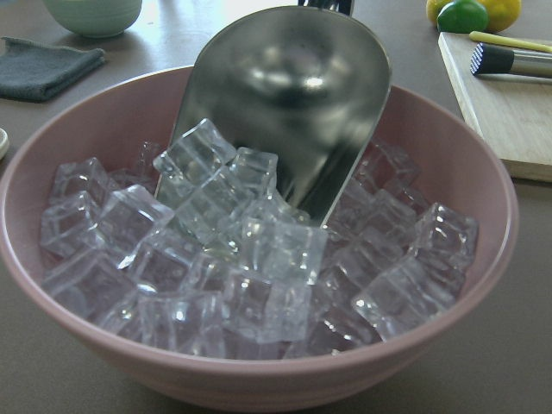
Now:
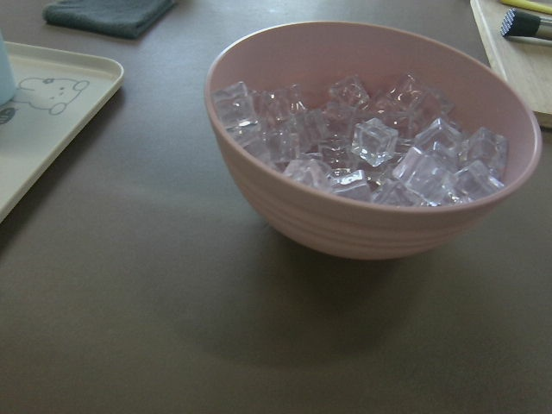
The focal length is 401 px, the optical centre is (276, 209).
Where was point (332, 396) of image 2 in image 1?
out of view
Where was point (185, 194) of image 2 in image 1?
hidden
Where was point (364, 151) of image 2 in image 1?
moved
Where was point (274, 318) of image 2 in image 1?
out of view
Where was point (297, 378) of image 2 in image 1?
out of view
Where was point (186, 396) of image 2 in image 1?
out of view
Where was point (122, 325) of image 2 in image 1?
out of view
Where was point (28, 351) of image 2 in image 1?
out of view
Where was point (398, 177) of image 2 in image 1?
moved
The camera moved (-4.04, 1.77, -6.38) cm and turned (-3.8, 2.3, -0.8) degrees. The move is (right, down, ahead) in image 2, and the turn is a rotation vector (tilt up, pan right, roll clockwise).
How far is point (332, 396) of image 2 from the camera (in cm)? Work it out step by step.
Same point in image 1: out of view, so can't triangulate
Depth by eye: about 21.2 cm
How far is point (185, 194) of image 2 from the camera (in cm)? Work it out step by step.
Same point in image 1: hidden, so can't triangulate
Depth by eye: about 31.6 cm
